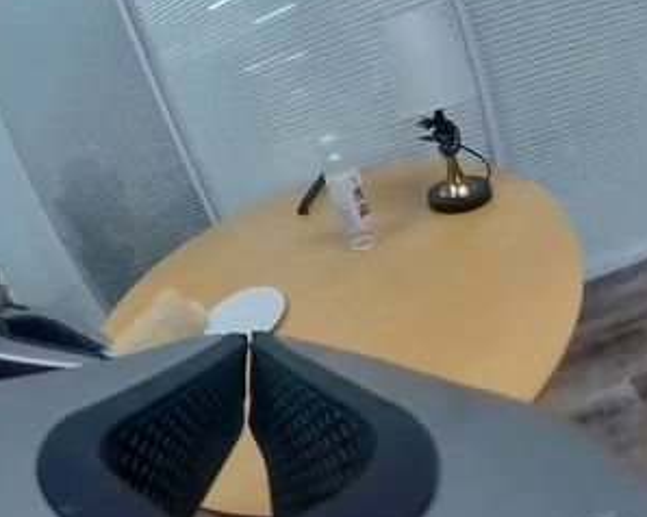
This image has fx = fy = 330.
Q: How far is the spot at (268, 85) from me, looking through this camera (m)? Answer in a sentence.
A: The spot at (268, 85) has a depth from the camera of 1.039 meters.
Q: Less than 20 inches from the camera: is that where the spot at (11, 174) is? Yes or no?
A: no
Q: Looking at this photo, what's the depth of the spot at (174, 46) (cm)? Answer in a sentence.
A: The z-distance from the camera to the spot at (174, 46) is 98.1 centimeters.
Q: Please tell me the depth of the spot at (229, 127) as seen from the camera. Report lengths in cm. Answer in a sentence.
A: From the viewpoint of this photo, the spot at (229, 127) is 113.4 centimeters away.
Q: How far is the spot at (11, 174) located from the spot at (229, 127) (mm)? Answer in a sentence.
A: Measured point to point, the spot at (11, 174) and the spot at (229, 127) are 1527 millimeters apart.
